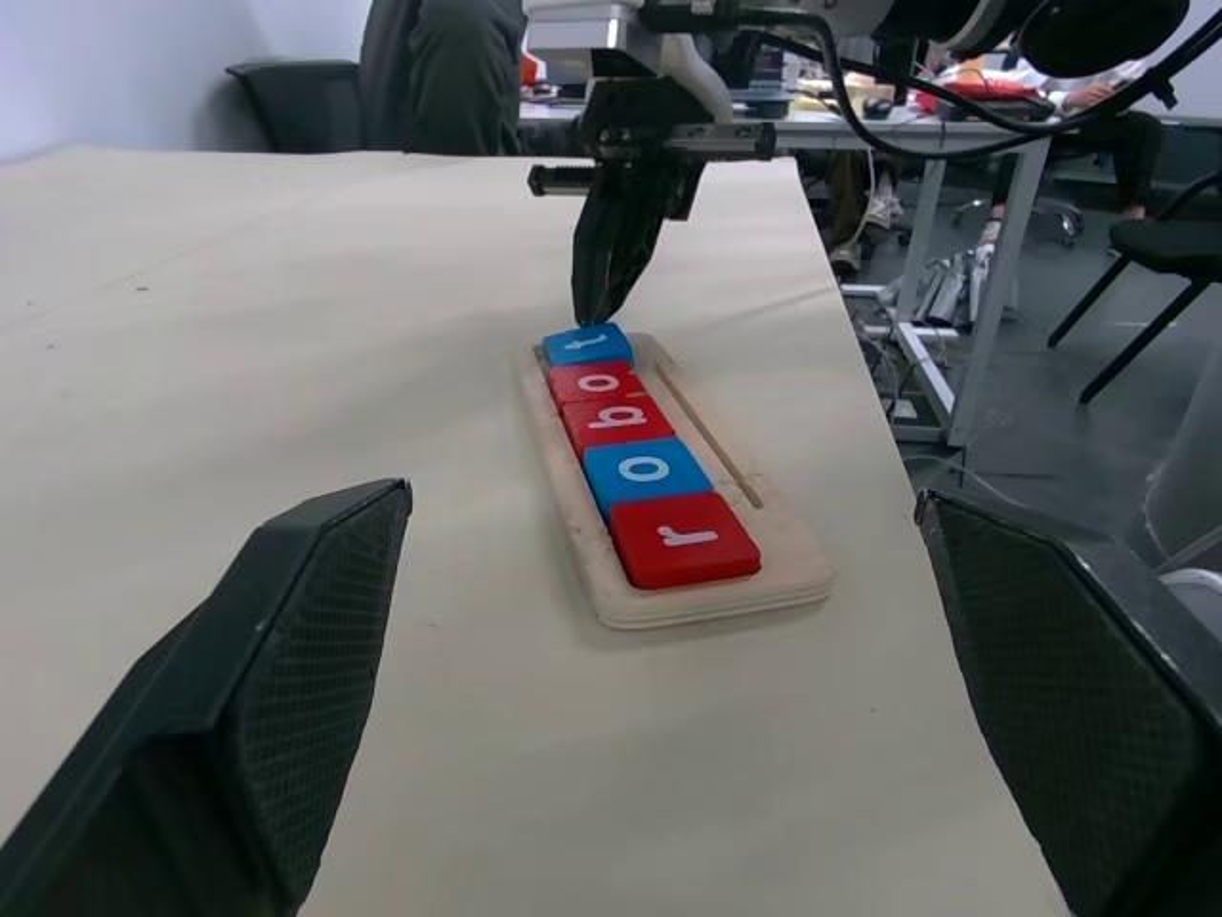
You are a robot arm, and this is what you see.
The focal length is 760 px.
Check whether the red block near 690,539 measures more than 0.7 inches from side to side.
Yes.
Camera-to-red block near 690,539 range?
Around 7.9 inches.
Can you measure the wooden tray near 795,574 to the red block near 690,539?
About 1.1 inches apart.
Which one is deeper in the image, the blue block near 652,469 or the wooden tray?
I think the blue block.
